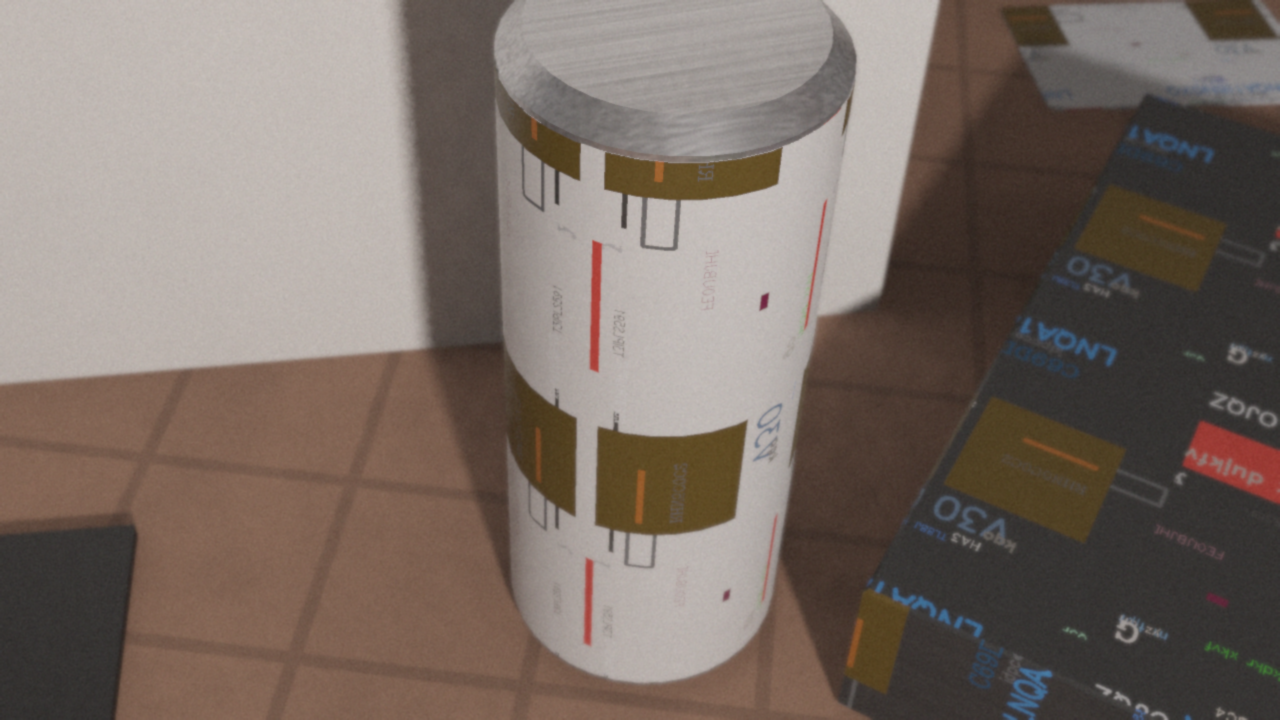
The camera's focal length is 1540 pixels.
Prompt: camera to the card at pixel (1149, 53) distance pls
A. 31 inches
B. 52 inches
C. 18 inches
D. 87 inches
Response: C

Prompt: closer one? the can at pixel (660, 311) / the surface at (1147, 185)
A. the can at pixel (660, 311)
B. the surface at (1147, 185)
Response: A

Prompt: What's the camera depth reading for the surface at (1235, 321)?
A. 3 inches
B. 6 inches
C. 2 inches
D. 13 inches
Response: D

